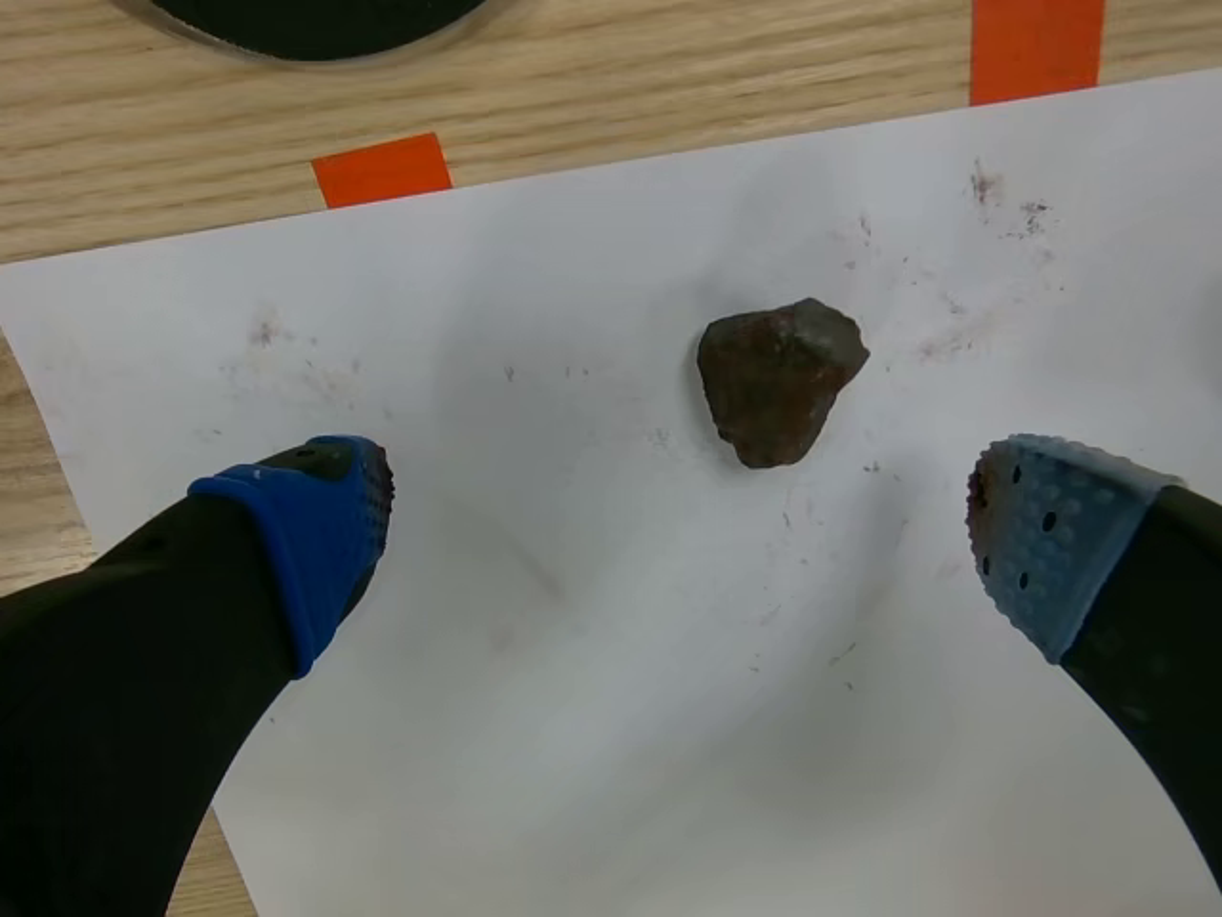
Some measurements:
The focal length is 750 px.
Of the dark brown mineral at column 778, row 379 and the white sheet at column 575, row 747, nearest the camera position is the dark brown mineral.
